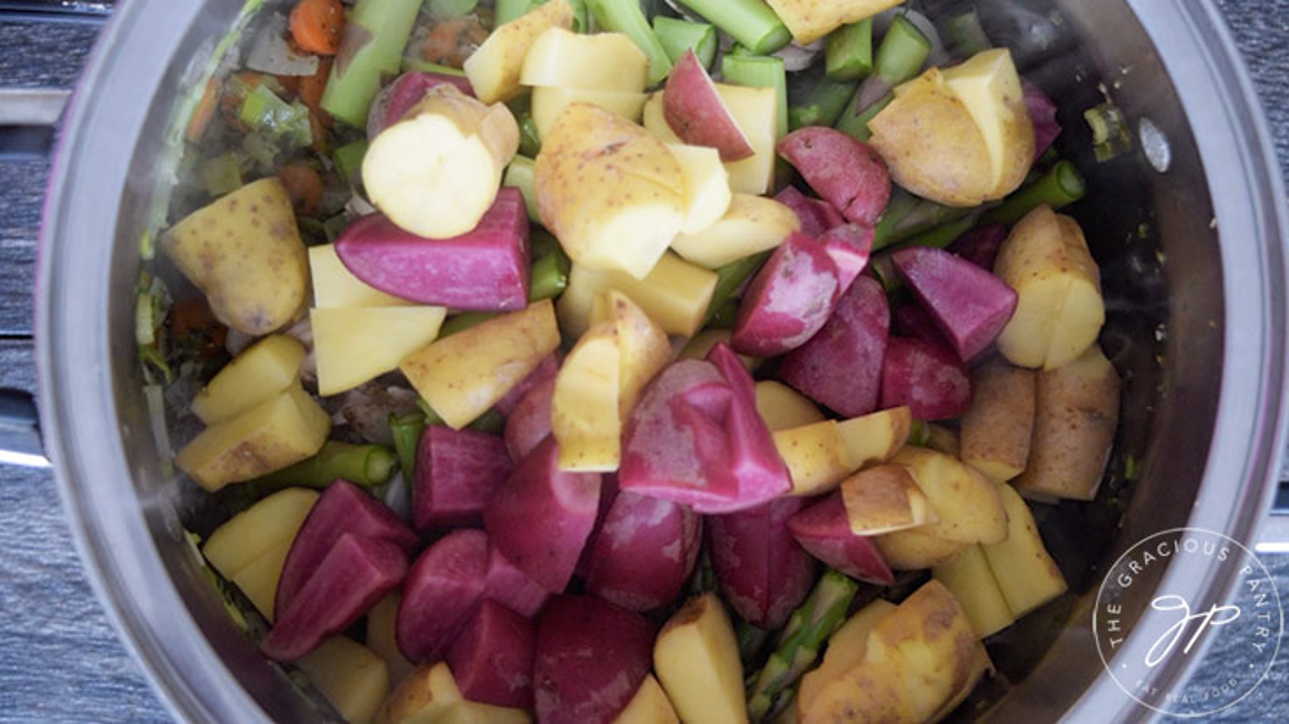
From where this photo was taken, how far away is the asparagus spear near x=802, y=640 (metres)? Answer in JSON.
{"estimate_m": 0.348}
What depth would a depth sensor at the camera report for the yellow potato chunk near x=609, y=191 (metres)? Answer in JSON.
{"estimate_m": 0.314}
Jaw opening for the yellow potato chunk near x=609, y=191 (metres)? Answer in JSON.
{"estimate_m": 0.030}
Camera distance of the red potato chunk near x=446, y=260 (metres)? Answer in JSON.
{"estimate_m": 0.329}
